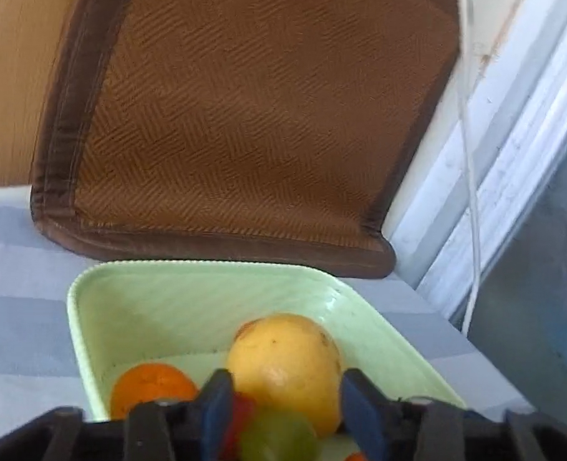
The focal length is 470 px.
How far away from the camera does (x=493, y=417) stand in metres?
0.31

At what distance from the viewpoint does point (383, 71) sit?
1.395 ft

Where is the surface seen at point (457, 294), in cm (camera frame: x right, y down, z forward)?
(20.6, 7.3, 52.1)

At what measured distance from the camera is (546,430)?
7.8 cm

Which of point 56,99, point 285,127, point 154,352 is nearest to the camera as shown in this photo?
point 154,352

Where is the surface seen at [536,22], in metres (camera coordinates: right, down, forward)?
(0.294, -0.253, 0.451)

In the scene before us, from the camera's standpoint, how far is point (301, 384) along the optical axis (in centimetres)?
18.8

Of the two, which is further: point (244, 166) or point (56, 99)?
point (244, 166)

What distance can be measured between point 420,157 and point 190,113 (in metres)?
0.30

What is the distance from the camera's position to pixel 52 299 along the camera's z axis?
0.25 metres

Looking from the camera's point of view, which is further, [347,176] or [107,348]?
[347,176]

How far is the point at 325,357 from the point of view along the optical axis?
7.91 inches

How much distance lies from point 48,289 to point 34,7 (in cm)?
19.8

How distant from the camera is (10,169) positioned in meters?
0.33

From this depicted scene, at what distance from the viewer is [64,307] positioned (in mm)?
248

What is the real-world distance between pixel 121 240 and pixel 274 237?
0.473ft

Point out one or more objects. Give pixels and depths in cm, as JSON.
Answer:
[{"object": "brown woven mat", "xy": [252, 92], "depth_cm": 37.6}, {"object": "green fruit", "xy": [277, 446], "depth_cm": 14.8}, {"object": "pale green dish", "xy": [183, 301], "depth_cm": 23.8}, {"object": "big yellow fruit", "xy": [285, 363], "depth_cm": 19.0}]

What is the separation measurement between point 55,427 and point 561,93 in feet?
1.74
